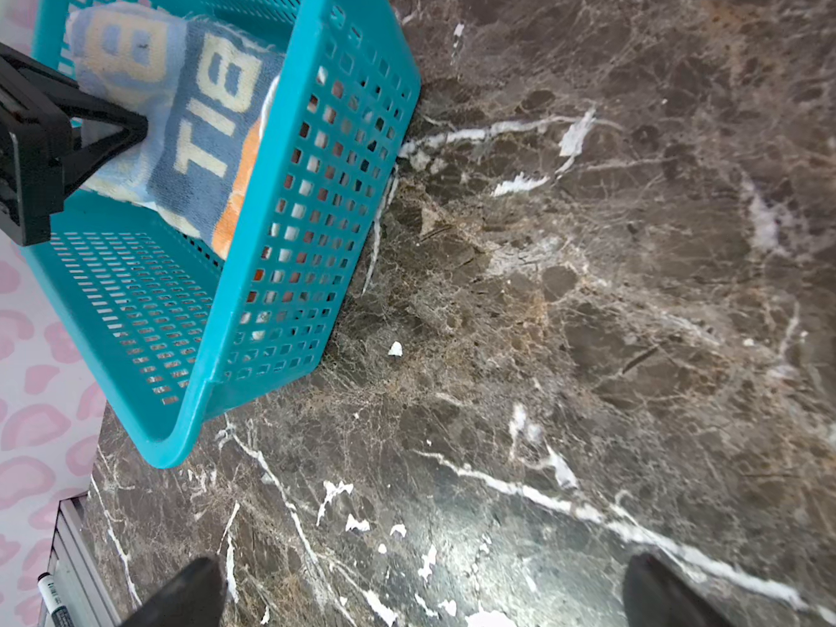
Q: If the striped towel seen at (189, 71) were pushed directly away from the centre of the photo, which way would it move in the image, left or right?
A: left
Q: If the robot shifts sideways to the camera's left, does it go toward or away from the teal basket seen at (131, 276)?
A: toward
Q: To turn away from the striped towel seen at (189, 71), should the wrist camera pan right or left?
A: right
